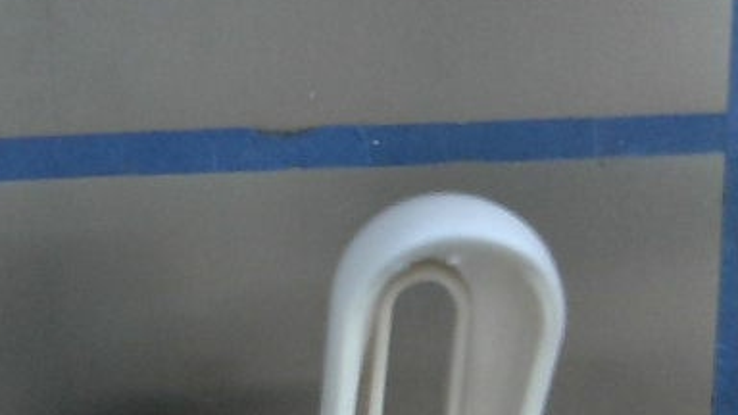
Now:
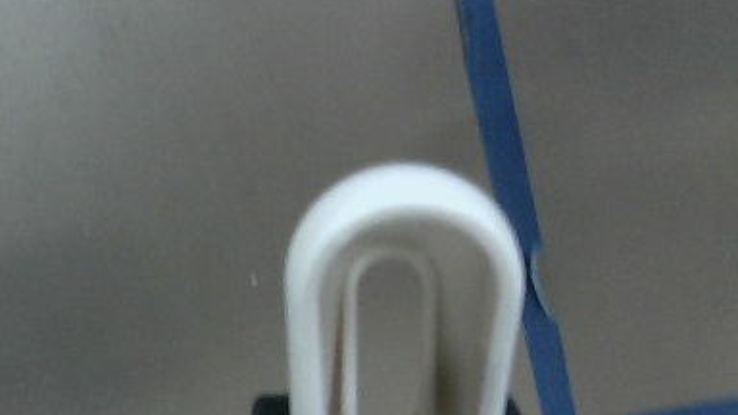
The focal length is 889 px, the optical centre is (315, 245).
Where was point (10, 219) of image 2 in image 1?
out of view
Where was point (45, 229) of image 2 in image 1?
out of view
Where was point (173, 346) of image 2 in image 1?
out of view
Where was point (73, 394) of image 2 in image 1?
out of view
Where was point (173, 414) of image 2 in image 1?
out of view
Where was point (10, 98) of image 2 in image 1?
out of view
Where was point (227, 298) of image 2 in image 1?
out of view
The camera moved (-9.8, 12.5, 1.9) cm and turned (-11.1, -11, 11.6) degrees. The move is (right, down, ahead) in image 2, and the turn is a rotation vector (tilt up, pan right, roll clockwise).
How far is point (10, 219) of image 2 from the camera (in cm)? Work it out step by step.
Match in image 1: out of view, so can't triangulate
Depth ≈ 26.8 cm
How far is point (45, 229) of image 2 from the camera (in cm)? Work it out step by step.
Match in image 1: out of view, so can't triangulate
Depth ≈ 26.7 cm
